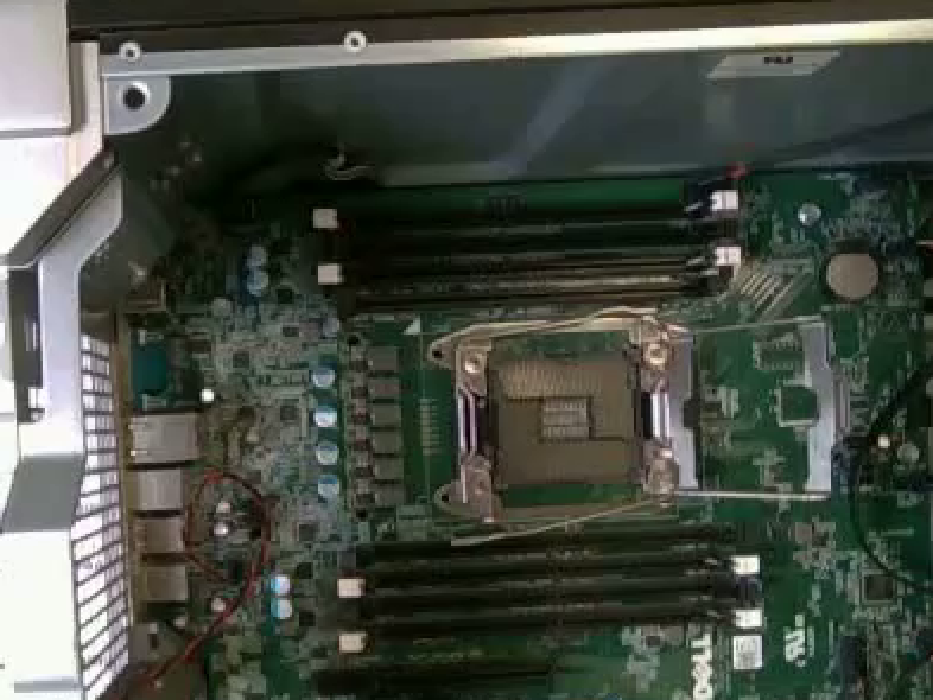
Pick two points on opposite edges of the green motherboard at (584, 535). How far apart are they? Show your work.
Physical span ≈ 25.6 cm
Edge pixels: (186, 545), (848, 530)
Span in pixels = √((848 − 186)² + (545 − 530)²) = 662 px
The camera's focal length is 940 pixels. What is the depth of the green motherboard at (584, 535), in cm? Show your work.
Distance from the camera = focal length × physical span / span in pixels = 940 × 25.6 / 662 = 36.4 cm
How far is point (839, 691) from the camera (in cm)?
36.2
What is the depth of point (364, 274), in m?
0.353
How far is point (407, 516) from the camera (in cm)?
35.9
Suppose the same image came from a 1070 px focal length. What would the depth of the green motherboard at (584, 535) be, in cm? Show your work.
Distance from the camera = focal length × physical span / span in pixels = 1070 × 25.6 / 662 = 41.4 cm
